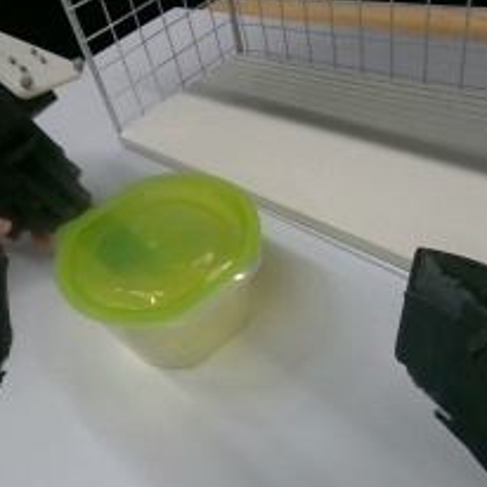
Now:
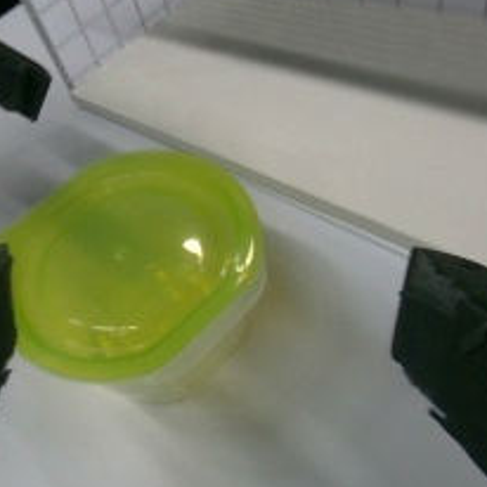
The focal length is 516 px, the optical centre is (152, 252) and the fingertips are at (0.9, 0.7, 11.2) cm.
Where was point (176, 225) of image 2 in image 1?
[197, 227]
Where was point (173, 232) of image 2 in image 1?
[195, 232]
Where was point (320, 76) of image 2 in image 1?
[325, 129]
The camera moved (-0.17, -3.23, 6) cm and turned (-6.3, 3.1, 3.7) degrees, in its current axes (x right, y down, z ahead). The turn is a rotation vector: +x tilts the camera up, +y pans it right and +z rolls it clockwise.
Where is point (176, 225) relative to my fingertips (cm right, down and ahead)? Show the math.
Match in image 1: (197, 227)
Lens distortion: small
With the camera's turn undone = (197, 227) rotated by (6.3, -3.1, -3.7) degrees = (166, 168)
Parallax in y = 168 - 225 = -57 px
Pixels from centre = 168 - 252 = -84 px
Depth = (focal length × move down - pixels from centre × move ahead) / parallax = (516 × (-3.23) - (-84) × 6) / (-57) = (-1666.68 - (-504)) / (-57) = -1162.68 / (-57) = 20.4 cm
Right of the camera = (x - centre x) × depth / focal length = (176 - 152) × 20.4 / 516 = 0.9 cm
Down from the camera = (y - centre y) × depth / focal length = (225 - 252) × 20.4 / 516 = -1.1 cm
From the fingertips = (right, down, depth) - fingertips = (0.9, -1.1, 20.4) - (0.9, 0.7, 11.2) = (0.0, -1.8, 9.2) cm
Is that point where the fingertips would close? no
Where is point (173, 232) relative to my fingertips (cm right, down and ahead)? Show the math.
Match in image 1: (195, 232)
Lens distortion: small
With the camera's turn undone = (195, 232) rotated by (6.3, -3.1, -3.7) degrees = (164, 173)
Parallax in y = 173 - 232 = -59 px
Pixels from centre = 173 - 252 = -79 px
Depth = (focal length × move down - pixels from centre × move ahead) / parallax = (516 × (-3.23) - (-79) × 6) / (-59) = (-1666.68 - (-474)) / (-59) = -1192.68 / (-59) = 20.2 cm
Right of the camera = (x - centre x) × depth / focal length = (173 - 152) × 20.2 / 516 = 0.8 cm
Down from the camera = (y - centre y) × depth / focal length = (232 - 252) × 20.2 / 516 = -0.8 cm
From the fingertips = (right, down, depth) - fingertips = (0.8, -0.8, 20.2) - (0.9, 0.7, 11.2) = (-0.1, -1.5, 9.0) cm
Is that point where the fingertips would close? no
